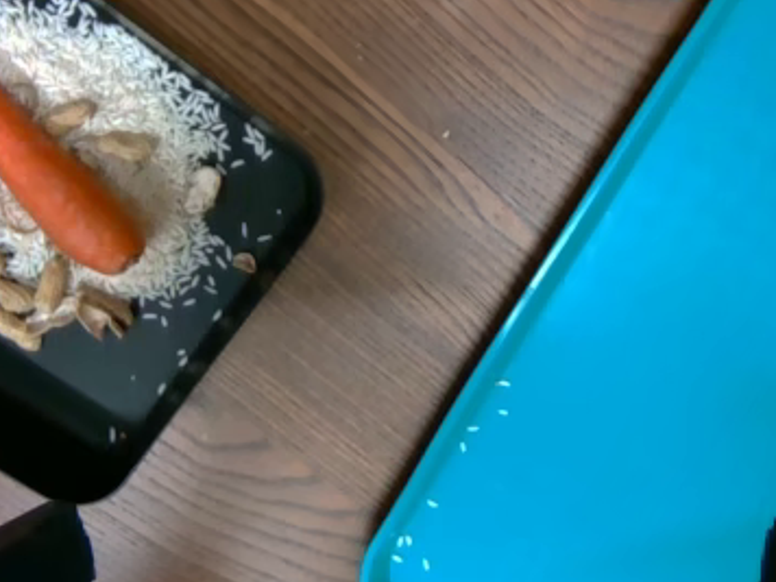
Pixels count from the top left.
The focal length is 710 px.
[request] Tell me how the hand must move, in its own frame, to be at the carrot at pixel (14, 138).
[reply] Relative to the jaws and in their own frame, the carrot at pixel (14, 138) is 0.163 meters to the left, 0.005 meters up and 0.205 meters forward.
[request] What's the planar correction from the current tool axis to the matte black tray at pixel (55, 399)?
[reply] The alignment correction needed for the matte black tray at pixel (55, 399) in the gripper's own frame is 0.173 meters to the left and 0.117 meters down.
